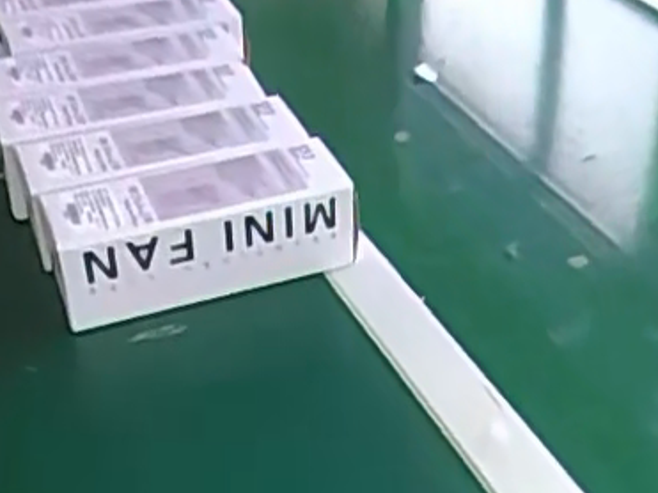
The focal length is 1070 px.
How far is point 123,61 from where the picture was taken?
2.594 ft

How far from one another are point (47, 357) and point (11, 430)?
8.8cm

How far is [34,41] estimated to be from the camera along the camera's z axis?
81.7 cm

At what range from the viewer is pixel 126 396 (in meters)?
0.671

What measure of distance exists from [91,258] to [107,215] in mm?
30

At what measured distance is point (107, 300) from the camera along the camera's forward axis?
0.619 m

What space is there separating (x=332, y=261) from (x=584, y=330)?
6.27 inches

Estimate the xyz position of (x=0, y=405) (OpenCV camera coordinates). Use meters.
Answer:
(-0.207, 0.100, 0.690)

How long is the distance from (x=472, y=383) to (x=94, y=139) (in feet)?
0.930

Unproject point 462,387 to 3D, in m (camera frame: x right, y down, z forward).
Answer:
(0.073, 0.077, 0.583)

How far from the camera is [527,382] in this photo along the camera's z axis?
0.623 meters

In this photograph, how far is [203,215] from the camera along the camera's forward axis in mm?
615

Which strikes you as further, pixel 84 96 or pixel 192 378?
pixel 84 96

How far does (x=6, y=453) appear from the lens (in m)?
0.716

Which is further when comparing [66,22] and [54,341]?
[66,22]

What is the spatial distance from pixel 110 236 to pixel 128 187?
53 mm

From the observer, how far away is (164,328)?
2.106 ft

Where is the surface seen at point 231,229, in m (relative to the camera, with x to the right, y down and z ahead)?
(-0.056, -0.010, 0.627)

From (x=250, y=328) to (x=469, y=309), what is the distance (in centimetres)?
14.3

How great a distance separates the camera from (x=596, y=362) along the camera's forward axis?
2.015 ft

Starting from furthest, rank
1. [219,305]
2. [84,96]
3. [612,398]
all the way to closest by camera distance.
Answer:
1. [84,96]
2. [219,305]
3. [612,398]

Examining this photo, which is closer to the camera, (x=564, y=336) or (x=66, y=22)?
(x=564, y=336)

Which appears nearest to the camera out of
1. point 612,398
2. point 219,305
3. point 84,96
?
point 612,398
